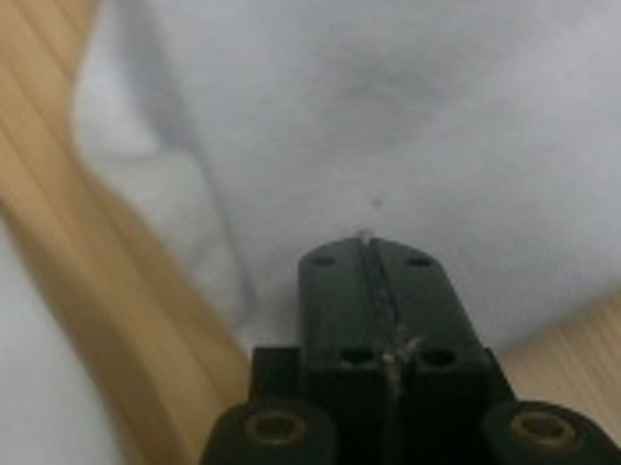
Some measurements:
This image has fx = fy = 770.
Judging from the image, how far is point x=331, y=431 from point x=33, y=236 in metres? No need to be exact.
0.06 m.
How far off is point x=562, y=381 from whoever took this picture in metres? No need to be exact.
0.12 m.
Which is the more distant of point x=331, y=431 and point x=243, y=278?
Point x=243, y=278.
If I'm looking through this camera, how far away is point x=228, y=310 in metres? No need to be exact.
0.11 m.
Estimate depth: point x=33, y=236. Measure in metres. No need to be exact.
0.11 m.
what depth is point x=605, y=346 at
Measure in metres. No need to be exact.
0.12 m.
